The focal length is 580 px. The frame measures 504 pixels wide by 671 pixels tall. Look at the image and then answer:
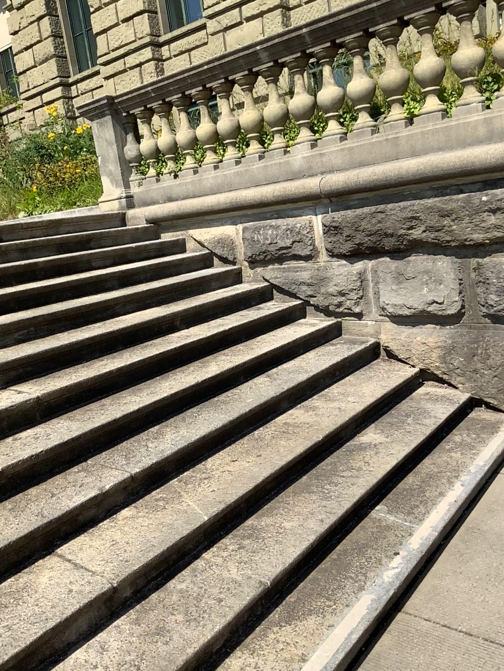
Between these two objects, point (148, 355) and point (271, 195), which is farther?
point (271, 195)

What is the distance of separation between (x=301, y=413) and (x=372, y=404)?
0.49 m

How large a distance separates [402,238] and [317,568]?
2362 millimetres

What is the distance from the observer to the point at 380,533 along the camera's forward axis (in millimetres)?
2568

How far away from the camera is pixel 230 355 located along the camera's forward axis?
3.70 metres

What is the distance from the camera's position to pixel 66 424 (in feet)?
9.16

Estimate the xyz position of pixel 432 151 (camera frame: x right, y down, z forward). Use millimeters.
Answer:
(1170, -1197, 3749)

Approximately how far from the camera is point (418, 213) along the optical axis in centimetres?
380

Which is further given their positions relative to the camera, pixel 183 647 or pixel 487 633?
pixel 487 633

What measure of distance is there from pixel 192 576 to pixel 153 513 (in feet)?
1.06

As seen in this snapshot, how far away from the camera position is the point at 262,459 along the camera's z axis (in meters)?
2.84

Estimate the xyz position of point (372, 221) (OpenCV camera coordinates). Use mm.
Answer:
(833, -786, 4009)

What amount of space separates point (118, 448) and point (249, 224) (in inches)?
95.4

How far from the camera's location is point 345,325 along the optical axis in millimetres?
4352

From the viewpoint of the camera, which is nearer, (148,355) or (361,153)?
(148,355)

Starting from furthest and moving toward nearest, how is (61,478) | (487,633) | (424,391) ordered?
1. (424,391)
2. (61,478)
3. (487,633)

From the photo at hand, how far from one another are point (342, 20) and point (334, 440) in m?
2.90

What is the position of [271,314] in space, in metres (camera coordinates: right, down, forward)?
(0.15, -0.16, 4.44)

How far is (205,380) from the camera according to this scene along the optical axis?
3.42 m

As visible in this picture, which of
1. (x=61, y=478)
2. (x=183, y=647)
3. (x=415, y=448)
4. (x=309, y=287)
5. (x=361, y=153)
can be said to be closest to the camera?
(x=183, y=647)

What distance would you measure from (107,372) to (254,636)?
5.69ft

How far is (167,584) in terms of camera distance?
217cm

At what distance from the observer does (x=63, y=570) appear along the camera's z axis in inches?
81.8
